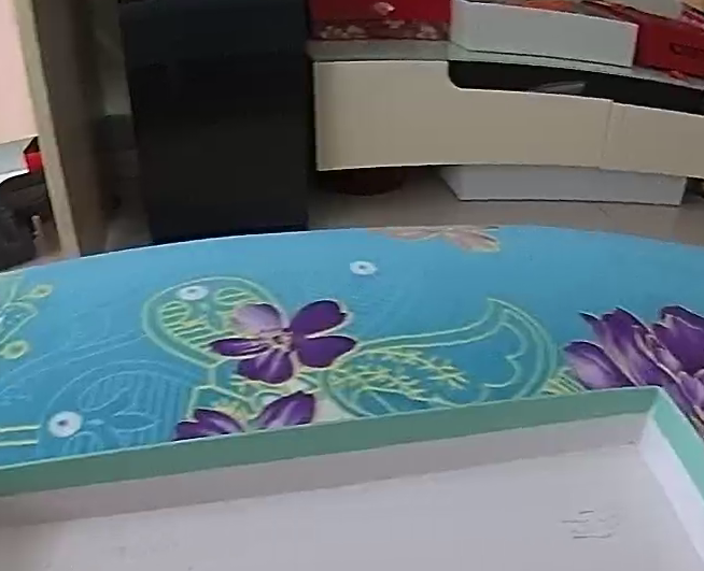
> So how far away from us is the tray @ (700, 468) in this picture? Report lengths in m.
About 0.224 m.
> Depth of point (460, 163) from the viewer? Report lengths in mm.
Maybe 1373 mm.
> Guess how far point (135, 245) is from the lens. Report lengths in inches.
The camera is 49.6 in from point (135, 245).
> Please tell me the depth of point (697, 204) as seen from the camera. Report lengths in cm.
Somewhere near 164.3 cm.
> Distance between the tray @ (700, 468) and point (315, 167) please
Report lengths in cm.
About 115.4 cm apart.
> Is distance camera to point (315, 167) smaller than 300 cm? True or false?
true
